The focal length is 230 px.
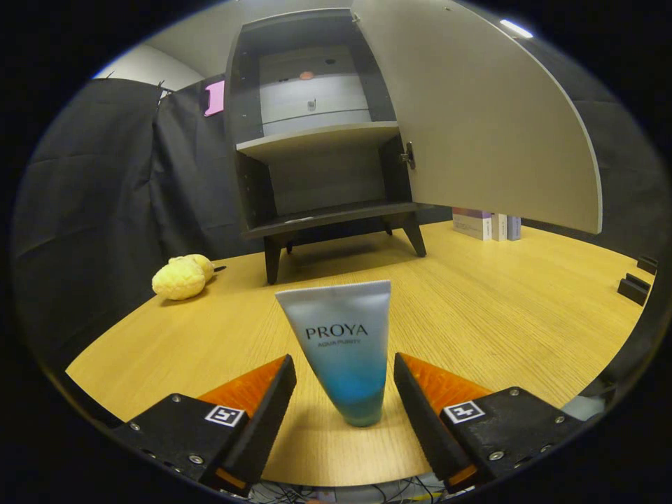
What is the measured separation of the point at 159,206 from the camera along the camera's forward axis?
2.630ft

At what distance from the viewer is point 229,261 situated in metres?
0.79

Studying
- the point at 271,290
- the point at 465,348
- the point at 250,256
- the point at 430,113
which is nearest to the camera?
the point at 465,348

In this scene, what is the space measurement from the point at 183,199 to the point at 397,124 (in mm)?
927

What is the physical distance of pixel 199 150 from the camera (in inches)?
33.96

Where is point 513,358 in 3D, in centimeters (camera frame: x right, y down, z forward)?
(16.8, 11.4, 14.6)

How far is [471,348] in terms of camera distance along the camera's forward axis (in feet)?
0.60

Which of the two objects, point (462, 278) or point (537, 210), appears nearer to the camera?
point (537, 210)

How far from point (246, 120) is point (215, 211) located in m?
0.56

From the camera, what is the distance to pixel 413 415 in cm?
8.2

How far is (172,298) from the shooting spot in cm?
44.0

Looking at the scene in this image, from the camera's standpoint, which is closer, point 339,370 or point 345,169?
point 339,370

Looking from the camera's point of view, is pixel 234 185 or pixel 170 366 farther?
pixel 234 185

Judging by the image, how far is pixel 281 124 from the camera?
24.03 inches

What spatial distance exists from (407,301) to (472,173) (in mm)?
225

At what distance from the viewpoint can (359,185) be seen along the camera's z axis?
64.6 cm

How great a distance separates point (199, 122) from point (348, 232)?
1.04 metres

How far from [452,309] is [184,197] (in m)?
1.08

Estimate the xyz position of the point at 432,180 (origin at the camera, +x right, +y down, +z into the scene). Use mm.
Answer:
(160, -138, 343)

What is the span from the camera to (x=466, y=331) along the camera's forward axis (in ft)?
0.70

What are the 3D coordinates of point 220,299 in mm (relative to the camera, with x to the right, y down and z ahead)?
(-245, 113, 433)

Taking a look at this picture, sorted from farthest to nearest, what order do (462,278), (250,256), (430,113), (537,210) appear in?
(250,256)
(462,278)
(430,113)
(537,210)

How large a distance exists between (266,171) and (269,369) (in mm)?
592
